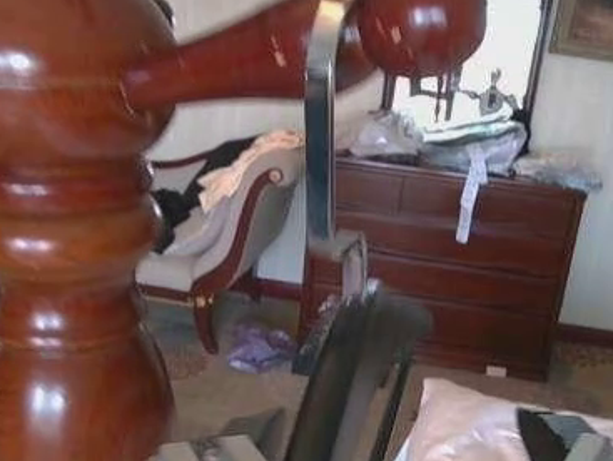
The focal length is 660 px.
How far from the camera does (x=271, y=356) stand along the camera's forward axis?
284.8cm

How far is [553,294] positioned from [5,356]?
283.0 cm

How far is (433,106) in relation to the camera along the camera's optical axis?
3.122 m

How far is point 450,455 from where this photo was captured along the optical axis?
1243 mm

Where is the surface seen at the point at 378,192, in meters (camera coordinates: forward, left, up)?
(2.861, -0.318, 0.161)

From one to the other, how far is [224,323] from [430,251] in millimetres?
1057

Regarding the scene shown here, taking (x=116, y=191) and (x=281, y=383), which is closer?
(x=116, y=191)

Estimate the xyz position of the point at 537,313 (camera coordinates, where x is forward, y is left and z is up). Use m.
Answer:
(2.847, -1.033, -0.369)

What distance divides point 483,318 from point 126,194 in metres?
2.825

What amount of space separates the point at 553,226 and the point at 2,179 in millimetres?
2755

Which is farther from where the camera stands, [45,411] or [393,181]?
[393,181]

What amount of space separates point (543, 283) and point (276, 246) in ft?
4.647

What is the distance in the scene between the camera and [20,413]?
0.838 ft

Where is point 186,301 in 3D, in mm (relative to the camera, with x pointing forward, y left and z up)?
(2885, 512, -310)

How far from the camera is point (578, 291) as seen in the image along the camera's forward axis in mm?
3273

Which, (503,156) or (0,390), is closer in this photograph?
(0,390)

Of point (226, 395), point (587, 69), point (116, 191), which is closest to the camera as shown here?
point (116, 191)

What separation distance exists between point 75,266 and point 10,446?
0.256 feet

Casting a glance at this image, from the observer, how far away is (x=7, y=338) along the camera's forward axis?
25.6 cm

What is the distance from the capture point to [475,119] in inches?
120.27

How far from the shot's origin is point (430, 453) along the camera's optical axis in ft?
4.118

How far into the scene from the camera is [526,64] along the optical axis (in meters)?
3.015

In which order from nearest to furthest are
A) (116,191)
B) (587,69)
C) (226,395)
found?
(116,191) < (226,395) < (587,69)
